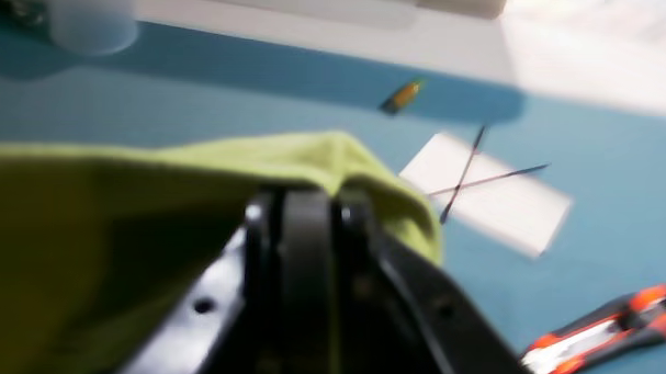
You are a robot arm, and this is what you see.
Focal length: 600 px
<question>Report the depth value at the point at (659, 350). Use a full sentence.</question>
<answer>The z-distance from the camera to the point at (659, 350) is 0.435 metres.</answer>
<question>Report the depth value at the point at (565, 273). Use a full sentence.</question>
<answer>The z-distance from the camera to the point at (565, 273) is 0.466 metres.</answer>
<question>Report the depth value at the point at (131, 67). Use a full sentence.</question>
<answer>The z-distance from the camera to the point at (131, 67) is 0.535 metres.</answer>
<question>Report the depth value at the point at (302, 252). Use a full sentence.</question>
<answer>The z-distance from the camera to the point at (302, 252) is 0.096 metres.</answer>
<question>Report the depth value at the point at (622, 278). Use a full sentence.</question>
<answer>The z-distance from the camera to the point at (622, 278) is 0.473 metres.</answer>
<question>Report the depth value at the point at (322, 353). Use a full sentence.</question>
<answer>The z-distance from the camera to the point at (322, 353) is 0.094 metres.</answer>
